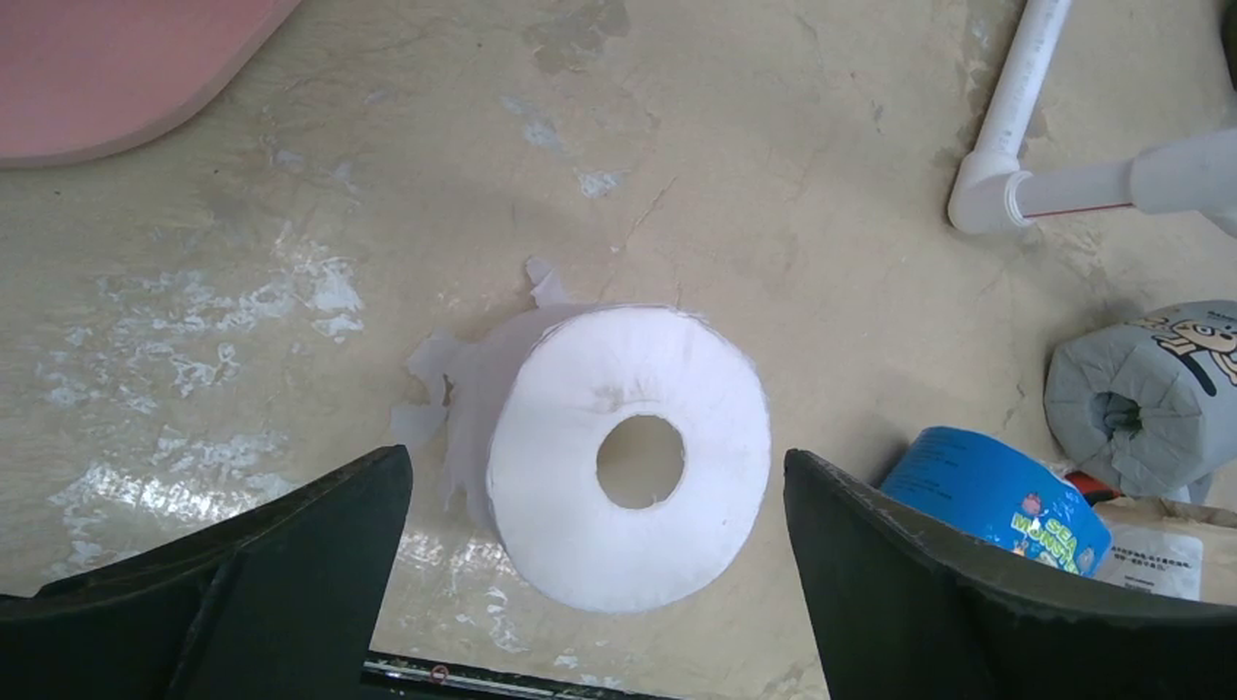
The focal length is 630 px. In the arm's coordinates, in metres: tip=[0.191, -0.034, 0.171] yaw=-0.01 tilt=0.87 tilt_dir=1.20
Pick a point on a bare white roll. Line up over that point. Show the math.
Bare white roll: pixel (578, 368)
Where the gripper would land: (527, 418)
Offset right in the image ≈ 0.018 m
Offset up in the image ≈ 0.017 m
Image right, in the arm's axes = (cos(yaw), sin(yaw)) = (cos(-0.01), sin(-0.01)) = (1.000, -0.010)
Image up, in the arm's axes = (-sin(yaw), cos(yaw)) = (0.010, 1.000)
Move = offset right × image right + offset up × image up = 0.018 × (1.000, -0.010) + 0.017 × (0.010, 1.000) = (0.018, 0.017) m
New position = tip + move = (0.191, -0.034) + (0.018, 0.017) = (0.209, -0.017) m
Length of the move = √(0.018² + 0.017²) = 0.025 m
Lined up already (within 0.02 m)? 0.025 ≥ 0.02, so no
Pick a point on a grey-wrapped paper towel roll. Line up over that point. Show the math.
Grey-wrapped paper towel roll: pixel (1139, 393)
Where the gripper would land: (527, 418)
Offset right in the image ≈ 0.410 m
Offset up in the image ≈ -0.010 m (measured parallel to the ground, though from here the point appears above the landing spot)
Image right, in the arm's axes = (cos(yaw), sin(yaw)) = (cos(-0.01), sin(-0.01)) = (1.000, -0.010)
Image up, in the arm's axes = (-sin(yaw), cos(yaw)) = (0.010, 1.000)
Move = offset right × image right + offset up × image up = 0.410 × (1.000, -0.010) + (-0.010) × (0.010, 1.000) = (0.410, -0.014) m
New position = tip + move = (0.191, -0.034) + (0.410, -0.014) = (0.601, -0.048) m
Length of the move = √(0.410² + (-0.014)²) = 0.410 m
Lined up already (within 0.02 m)? 0.410 ≥ 0.02, so no
